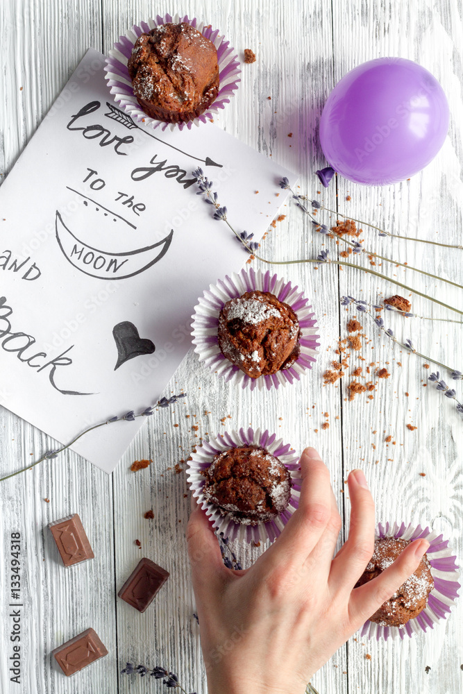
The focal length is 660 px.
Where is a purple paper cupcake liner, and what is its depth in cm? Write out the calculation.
Pixel: (125, 81)
Edges: (106, 74), (239, 69)
Span in pixels = √((239 − 106)² + (74 − 69)²) = 133 px
True span ≈ 7.6 cm
Depth = focal length × true span / span in pixels = 660 × 7.6 / 133 = 37.7 cm
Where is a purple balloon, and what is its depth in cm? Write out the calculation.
Pixel: (384, 121)
Edges: (334, 167), (434, 77)
Span in pixels = √((434 − 334)² + (167 − 77)²) = 135 px
True span ≈ 7.1 cm
Depth = focal length × true span / span in pixels = 660 × 7.1 / 135 = 34.7 cm
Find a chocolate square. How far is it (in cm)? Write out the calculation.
Pixel: (143, 584)
Edges: (129, 604), (157, 564)
Span in pixels = √((157 − 129)² + (604 − 564)²) = 49 px
True span ≈ 2.9 cm
Depth = focal length × true span / span in pixels = 660 × 2.9 / 49 = 39.1 cm
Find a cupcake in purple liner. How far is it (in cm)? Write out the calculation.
Pixel: (173, 71)
Edges: (106, 71), (239, 71)
Span in pixels = 239 − 106 = 133 px
True span ≈ 7.1 cm
Depth = focal length × true span / span in pixels = 660 × 7.1 / 133 = 35.2 cm
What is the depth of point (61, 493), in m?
0.392
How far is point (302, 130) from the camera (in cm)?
39.2
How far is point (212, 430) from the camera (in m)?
0.392
